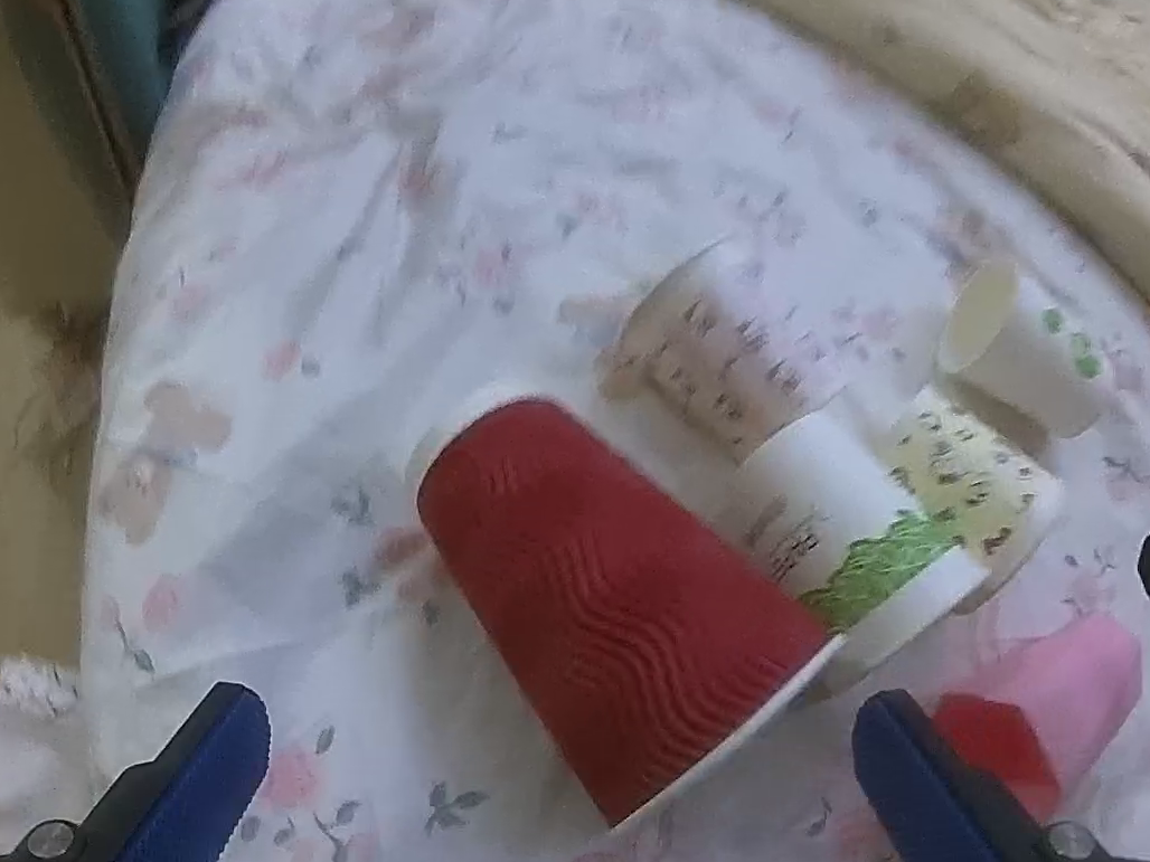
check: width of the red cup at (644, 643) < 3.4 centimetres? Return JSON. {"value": false}
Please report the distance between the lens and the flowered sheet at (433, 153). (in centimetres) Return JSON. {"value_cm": 31.4}
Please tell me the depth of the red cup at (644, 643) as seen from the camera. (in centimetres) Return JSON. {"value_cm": 16.4}
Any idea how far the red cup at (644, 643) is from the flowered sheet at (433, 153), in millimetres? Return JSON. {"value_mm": 271}
